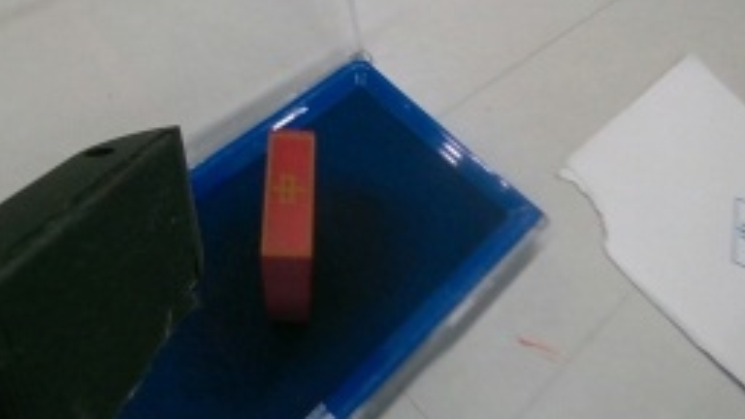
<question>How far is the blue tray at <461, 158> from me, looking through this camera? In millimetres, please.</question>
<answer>204 millimetres</answer>
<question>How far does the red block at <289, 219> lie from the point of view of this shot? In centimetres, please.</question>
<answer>14.6 centimetres</answer>
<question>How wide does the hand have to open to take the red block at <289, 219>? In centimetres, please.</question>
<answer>1.2 centimetres</answer>
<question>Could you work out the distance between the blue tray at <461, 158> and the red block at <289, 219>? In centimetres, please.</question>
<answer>7.3 centimetres</answer>
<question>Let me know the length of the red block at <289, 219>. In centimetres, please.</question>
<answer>4.9 centimetres</answer>
